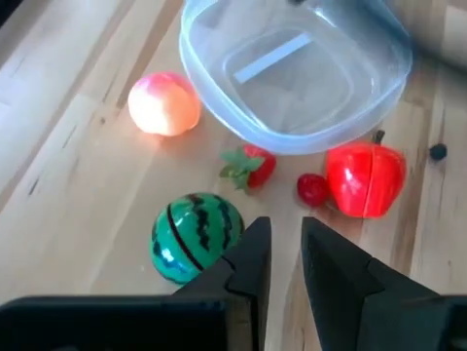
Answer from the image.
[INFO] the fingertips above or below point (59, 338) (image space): above
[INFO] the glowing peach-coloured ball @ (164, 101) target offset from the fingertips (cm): left: 8.3, up: 2.9, forward: 14.1
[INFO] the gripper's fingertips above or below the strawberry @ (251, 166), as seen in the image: below
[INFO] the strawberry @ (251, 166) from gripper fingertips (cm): 12.6
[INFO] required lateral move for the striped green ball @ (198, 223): left
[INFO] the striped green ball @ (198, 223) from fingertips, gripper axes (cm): left: 4.8, down: 3.2, forward: 6.7
